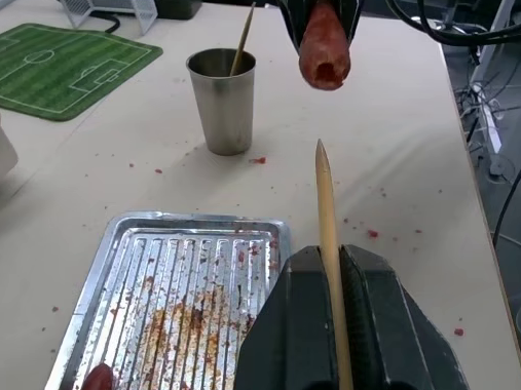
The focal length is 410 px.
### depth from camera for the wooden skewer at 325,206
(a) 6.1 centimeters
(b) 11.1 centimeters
(b) 11.1 centimeters

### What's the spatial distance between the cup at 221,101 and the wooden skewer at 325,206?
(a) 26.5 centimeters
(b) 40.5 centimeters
(a) 26.5 centimeters

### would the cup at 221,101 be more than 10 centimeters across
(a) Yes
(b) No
(b) No

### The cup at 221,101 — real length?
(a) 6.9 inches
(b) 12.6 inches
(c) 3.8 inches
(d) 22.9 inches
(c) 3.8 inches

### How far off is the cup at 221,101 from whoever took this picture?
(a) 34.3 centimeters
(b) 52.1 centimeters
(a) 34.3 centimeters

